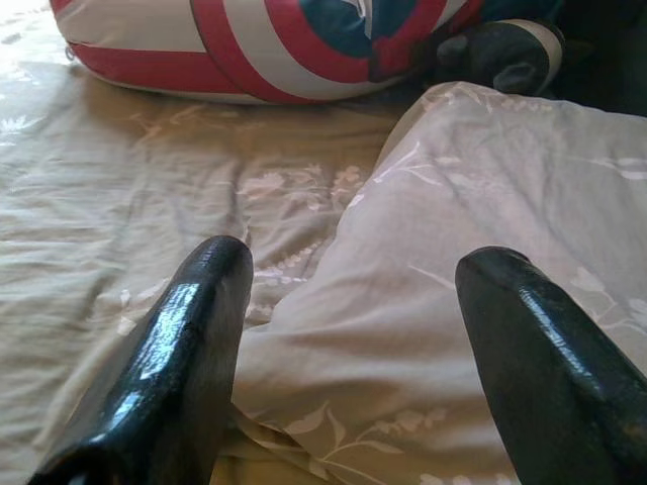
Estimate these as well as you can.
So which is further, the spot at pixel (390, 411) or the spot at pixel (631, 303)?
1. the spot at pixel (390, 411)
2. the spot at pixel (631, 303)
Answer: 2.
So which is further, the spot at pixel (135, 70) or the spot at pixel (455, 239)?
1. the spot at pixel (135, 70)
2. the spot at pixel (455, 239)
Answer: 1.
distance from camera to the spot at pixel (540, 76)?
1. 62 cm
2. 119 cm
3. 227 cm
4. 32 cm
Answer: 1.
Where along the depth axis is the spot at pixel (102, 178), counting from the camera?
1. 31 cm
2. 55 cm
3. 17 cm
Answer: 2.
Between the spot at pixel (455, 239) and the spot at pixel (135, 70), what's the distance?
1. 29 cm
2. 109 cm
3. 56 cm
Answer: 3.
